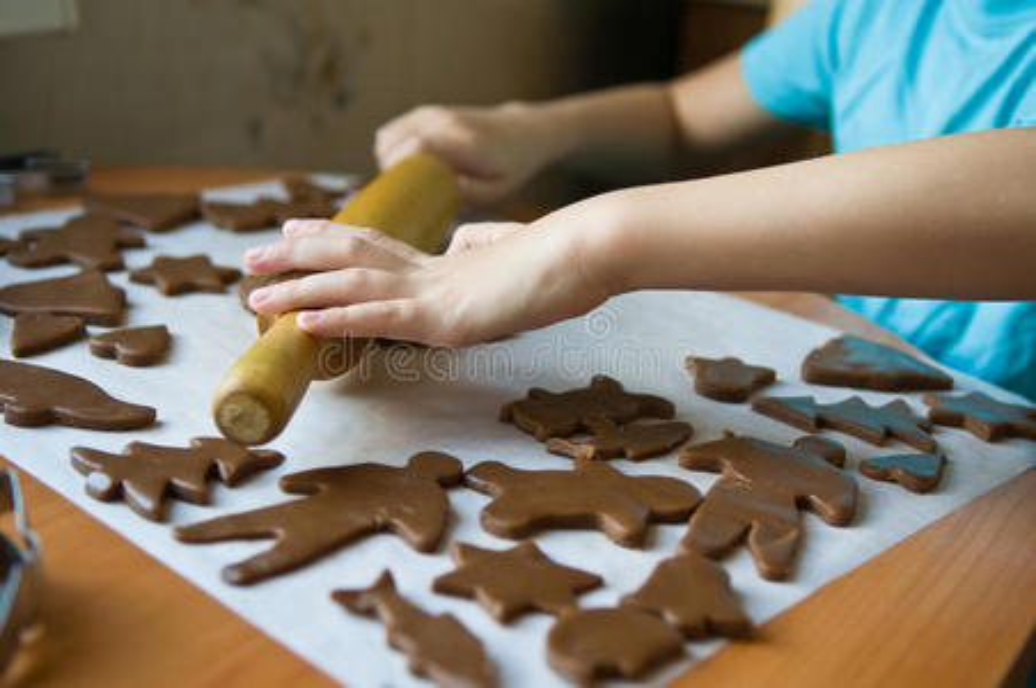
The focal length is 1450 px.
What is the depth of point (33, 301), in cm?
74.6
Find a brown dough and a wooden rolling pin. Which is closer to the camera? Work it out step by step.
Brown dough: at (338, 514), depth ≈ 56.9 cm
Wooden rolling pin: at (308, 356), depth ≈ 62.7 cm
Compare the depths: 56.9 < 62.7
Closer to the camera: brown dough
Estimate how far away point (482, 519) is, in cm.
57.7
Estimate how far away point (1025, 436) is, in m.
0.689
